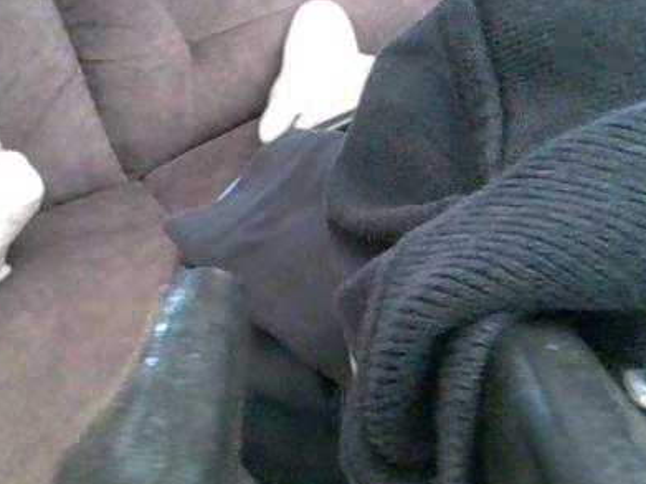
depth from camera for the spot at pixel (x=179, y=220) Approximately 346 millimeters.
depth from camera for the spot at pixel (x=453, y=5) Approximately 131 millimeters.
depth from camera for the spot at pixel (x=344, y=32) Approximately 904 millimeters.
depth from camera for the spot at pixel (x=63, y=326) Approximately 642 millimeters.
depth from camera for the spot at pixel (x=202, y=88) Approximately 908 millimeters.
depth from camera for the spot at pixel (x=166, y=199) Approximately 846 millimeters.
